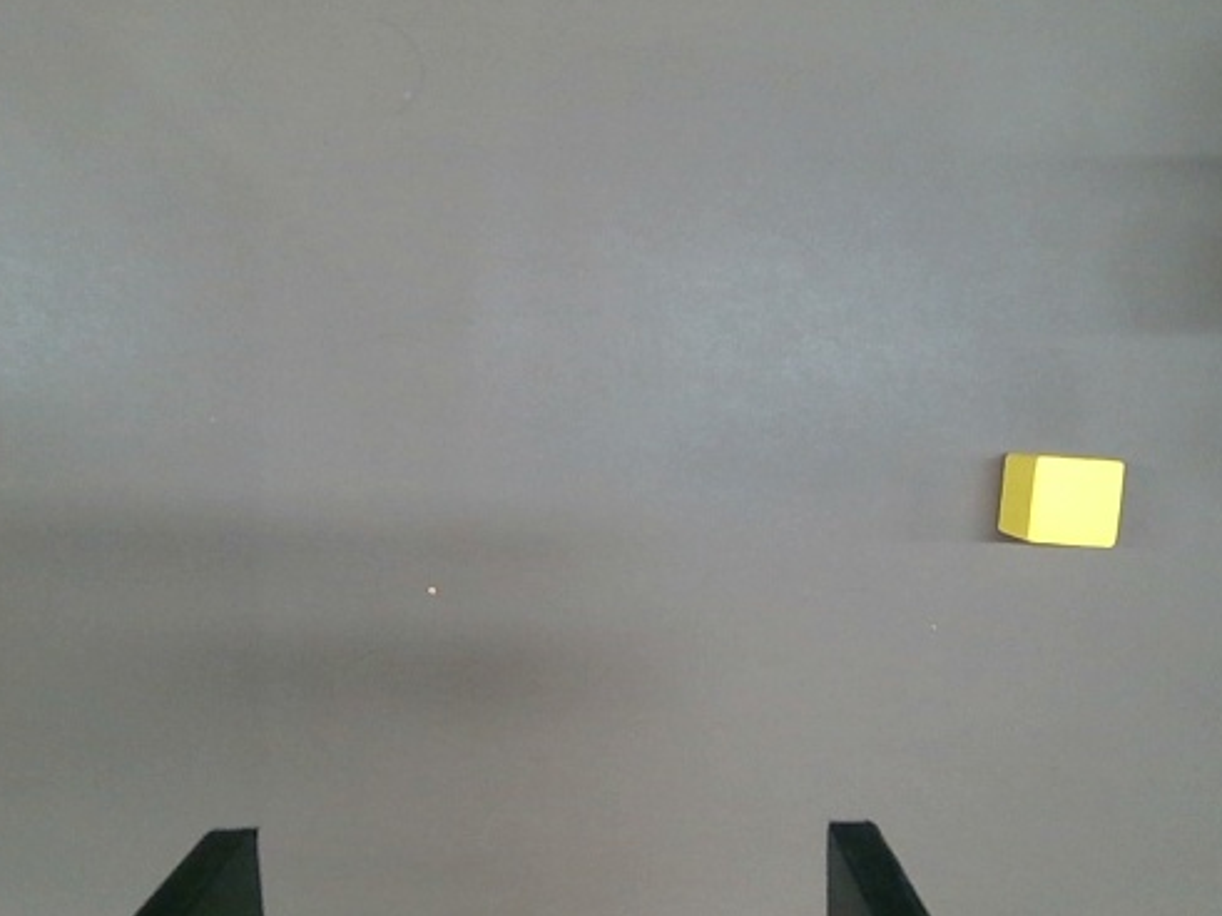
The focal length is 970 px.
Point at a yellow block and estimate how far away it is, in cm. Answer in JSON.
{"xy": [1058, 499], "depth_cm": 54.0}
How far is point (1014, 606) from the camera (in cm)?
59.4
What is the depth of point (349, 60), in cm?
58.1
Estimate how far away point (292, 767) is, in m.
0.62
